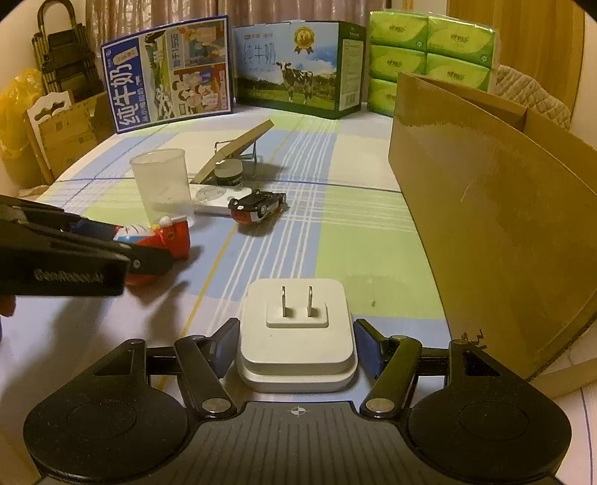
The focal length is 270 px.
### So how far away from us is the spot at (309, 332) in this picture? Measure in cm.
~12.1 centimetres

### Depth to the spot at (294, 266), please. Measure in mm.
~209 millimetres

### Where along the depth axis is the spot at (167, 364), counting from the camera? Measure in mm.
~84 millimetres

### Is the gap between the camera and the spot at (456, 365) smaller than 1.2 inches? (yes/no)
no

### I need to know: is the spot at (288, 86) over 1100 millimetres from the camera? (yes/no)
no

